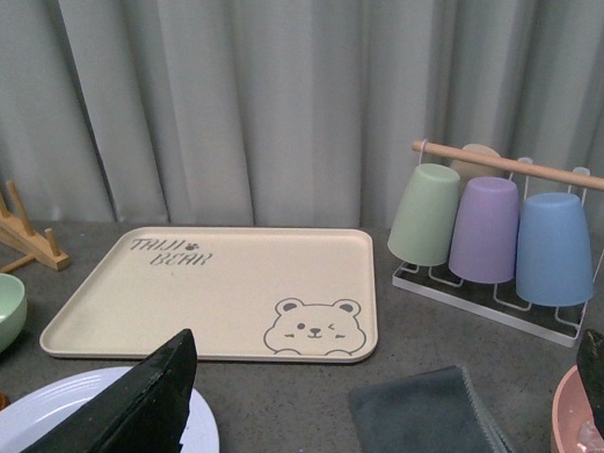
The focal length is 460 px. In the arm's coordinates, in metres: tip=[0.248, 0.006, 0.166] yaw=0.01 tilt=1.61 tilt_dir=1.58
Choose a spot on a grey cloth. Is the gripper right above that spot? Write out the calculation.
Grey cloth: at (433, 436)
Spot straight below the gripper: below the image
Gap right in the image ≈ 0.067 m
Gap up in the image ≈ 0.199 m
Image right, in the arm's axes = (cos(yaw), sin(yaw)) = (cos(0.01), sin(0.01)) = (1.000, 0.010)
Image up, in the arm's axes = (-sin(yaw), cos(yaw)) = (-0.010, 1.000)
Move = gap right · image right + gap up · image up = 0.067 · (1.000, 0.010) + 0.199 · (-0.010, 1.000) = (0.065, 0.200) m
Target = tip + move = (0.248, 0.006) + (0.065, 0.200) = (0.313, 0.206) m
Distance to move = √(0.065² + 0.200²) = 0.210 m
Lined up (within 0.02 m)? 0.210 ≥ 0.02, so no
